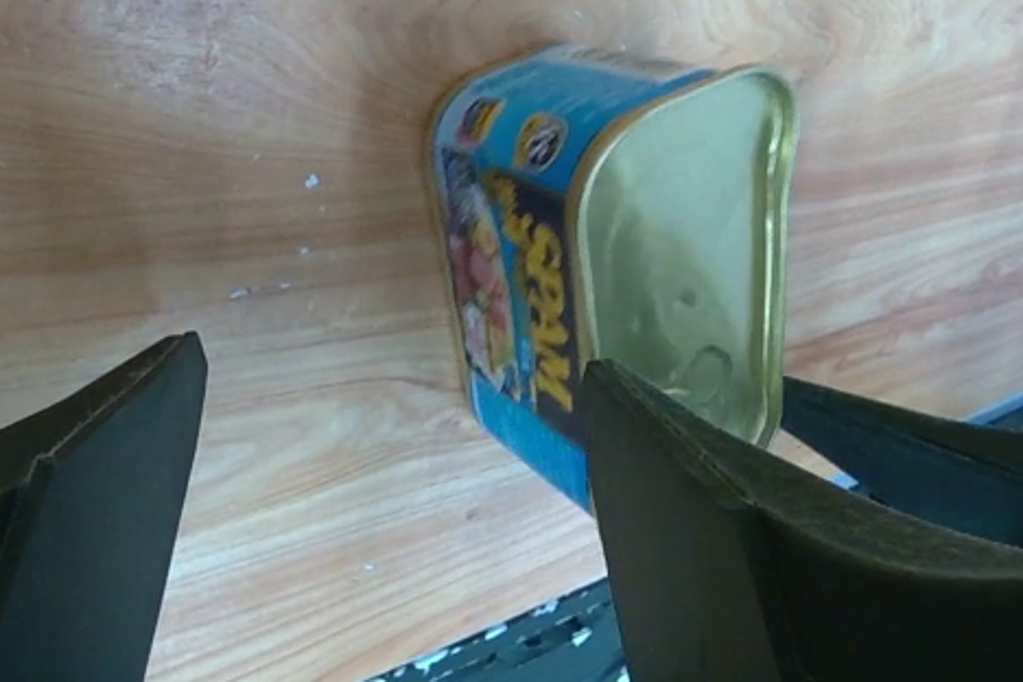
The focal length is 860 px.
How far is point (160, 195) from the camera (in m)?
0.15
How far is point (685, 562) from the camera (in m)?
0.09
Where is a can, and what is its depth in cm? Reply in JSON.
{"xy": [610, 186], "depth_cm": 14.1}
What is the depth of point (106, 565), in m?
0.10
